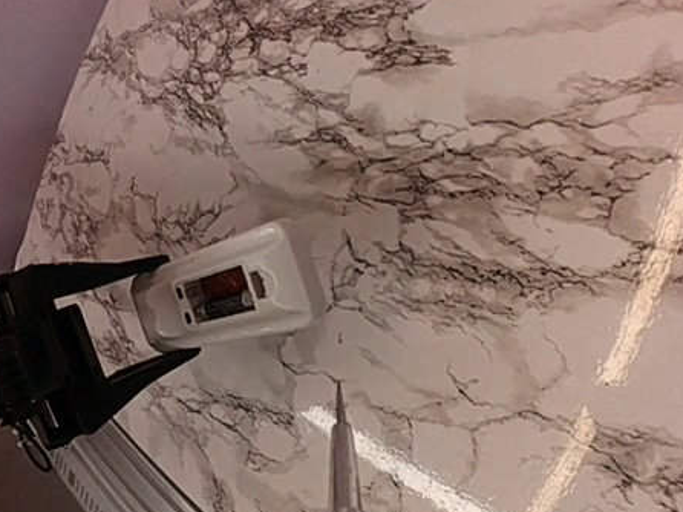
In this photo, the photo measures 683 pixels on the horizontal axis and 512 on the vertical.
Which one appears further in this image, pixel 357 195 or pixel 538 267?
pixel 357 195

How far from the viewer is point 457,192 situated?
31.0 centimetres

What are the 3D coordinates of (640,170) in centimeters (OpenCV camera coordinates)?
(16.1, -4.7, 25.1)

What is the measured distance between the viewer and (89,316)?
0.520 metres

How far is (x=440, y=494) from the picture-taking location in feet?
0.935

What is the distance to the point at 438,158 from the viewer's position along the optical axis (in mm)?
320

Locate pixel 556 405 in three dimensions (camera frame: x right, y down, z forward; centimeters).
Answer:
(11.5, 7.8, 25.8)

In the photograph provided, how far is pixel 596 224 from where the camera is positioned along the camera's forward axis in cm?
26.2

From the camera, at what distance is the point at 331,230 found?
0.357 meters

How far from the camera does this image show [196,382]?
410mm

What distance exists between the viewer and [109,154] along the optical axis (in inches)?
21.33

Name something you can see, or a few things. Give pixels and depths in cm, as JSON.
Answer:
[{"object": "remote", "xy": [227, 292], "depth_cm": 24.9}, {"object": "thin grey pointed stick", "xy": [343, 475], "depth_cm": 11.6}, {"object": "metal rail", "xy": [149, 511], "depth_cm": 42.5}]

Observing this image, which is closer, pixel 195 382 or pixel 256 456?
pixel 256 456

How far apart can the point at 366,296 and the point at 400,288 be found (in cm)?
2.4

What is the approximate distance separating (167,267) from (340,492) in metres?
0.190

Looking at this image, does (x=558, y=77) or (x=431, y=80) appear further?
(x=431, y=80)

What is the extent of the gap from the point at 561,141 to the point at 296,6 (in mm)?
255

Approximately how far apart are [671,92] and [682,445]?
18.8 cm
